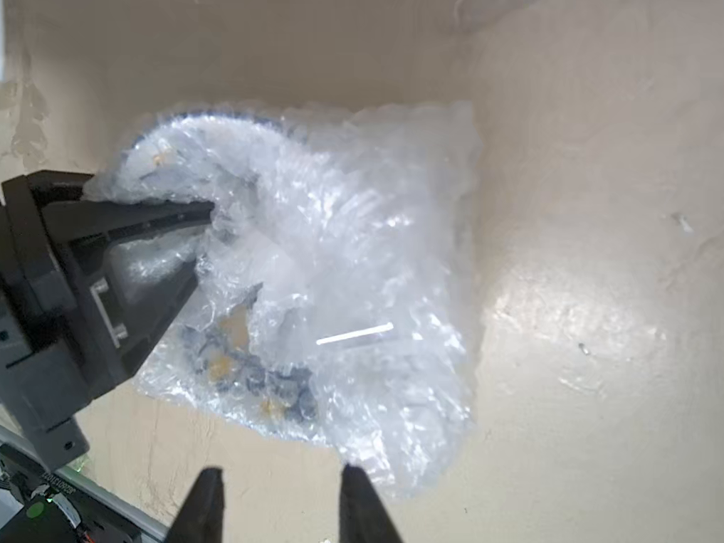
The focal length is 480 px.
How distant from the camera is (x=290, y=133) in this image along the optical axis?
13.0 cm

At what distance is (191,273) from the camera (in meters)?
0.171

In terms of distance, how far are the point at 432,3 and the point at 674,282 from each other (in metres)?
0.115

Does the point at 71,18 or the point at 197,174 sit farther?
the point at 71,18

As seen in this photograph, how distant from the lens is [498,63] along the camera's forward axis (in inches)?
6.32

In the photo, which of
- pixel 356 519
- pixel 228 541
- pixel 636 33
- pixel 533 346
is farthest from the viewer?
pixel 228 541

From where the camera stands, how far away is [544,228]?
180mm

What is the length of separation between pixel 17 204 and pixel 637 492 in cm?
24.9

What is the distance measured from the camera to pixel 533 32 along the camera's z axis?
15.4cm

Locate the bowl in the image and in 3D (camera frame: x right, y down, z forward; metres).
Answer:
(241,356), at (-0.048, 0.031, 0.186)

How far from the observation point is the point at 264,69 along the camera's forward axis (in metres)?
0.188

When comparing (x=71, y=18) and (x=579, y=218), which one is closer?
(x=579, y=218)

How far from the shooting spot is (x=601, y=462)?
0.708ft

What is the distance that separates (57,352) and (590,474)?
0.207 metres

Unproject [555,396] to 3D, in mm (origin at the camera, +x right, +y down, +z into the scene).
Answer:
(73, 44, 209)

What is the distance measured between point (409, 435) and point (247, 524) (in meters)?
0.243

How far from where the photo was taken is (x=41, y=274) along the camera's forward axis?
121 mm

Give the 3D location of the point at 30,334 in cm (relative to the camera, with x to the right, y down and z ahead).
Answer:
(-9.4, 1.7, 12.4)
